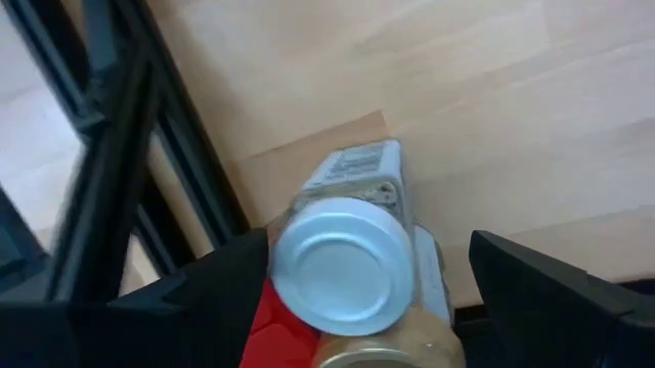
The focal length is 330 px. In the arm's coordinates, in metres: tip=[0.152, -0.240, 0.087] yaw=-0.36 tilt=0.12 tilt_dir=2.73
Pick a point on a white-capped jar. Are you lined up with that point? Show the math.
White-capped jar: pixel (342, 260)
Going straight down, the gripper lands at: (361, 245)
Offset right in the image ≈ -0.006 m
Offset up in the image ≈ -0.002 m
Image right, in the arm's axes = (cos(yaw), sin(yaw)) = (cos(-0.36), sin(-0.36)) = (0.936, -0.352)
Image up, in the arm's axes = (-sin(yaw), cos(yaw)) = (0.352, 0.936)
Move = offset right × image right + offset up × image up = -0.006 × (0.936, -0.352) + (-0.002) × (0.352, 0.936) = (-0.006, 0.000) m
Target = tip + move = (0.152, -0.240) + (-0.006, 0.000) = (0.146, -0.240) m
Length of the move = √((-0.006)² + 0.000²) = 0.006 m
Lined up (within 0.02 m)? 0.006 < 0.02, so yes
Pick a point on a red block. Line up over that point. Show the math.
Red block: pixel (276, 332)
Going straight down, the gripper lands at: (361, 245)
Offset right in the image ≈ -0.037 m
Offset up in the image ≈ -0.057 m
Image right, in the arm's axes = (cos(yaw), sin(yaw)) = (cos(-0.36), sin(-0.36)) = (0.936, -0.352)
Image up, in the arm's axes = (-sin(yaw), cos(yaw)) = (0.352, 0.936)
Move = offset right × image right + offset up × image up = -0.037 × (0.936, -0.352) + (-0.057) × (0.352, 0.936) = (-0.055, -0.040) m
Target = tip + move = (0.152, -0.240) + (-0.055, -0.040) = (0.097, -0.280) m
Length of the move = √((-0.055)² + (-0.040)²) = 0.068 m
Already lined up (within 0.02 m)? 0.068 ≥ 0.02, so no
